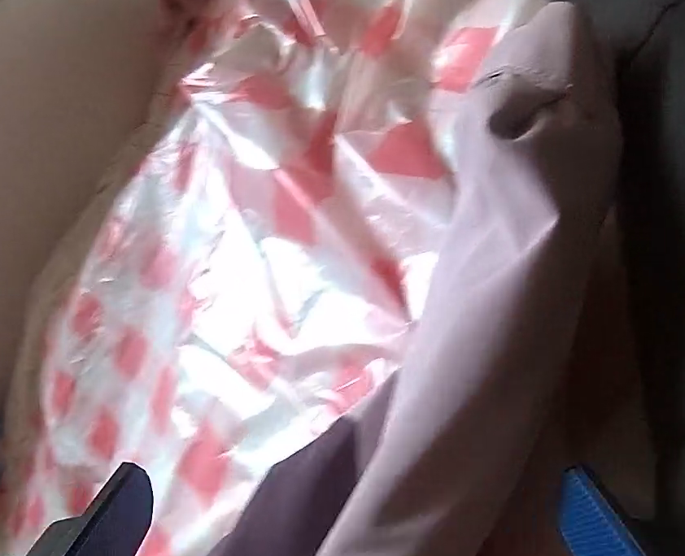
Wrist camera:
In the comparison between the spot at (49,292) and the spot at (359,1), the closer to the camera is the spot at (359,1).
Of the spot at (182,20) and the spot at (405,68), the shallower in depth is the spot at (405,68).
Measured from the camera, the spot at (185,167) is 58.0 cm away.
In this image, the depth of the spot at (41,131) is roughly 76.0 cm.
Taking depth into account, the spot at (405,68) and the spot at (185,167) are 32.2 cm apart.
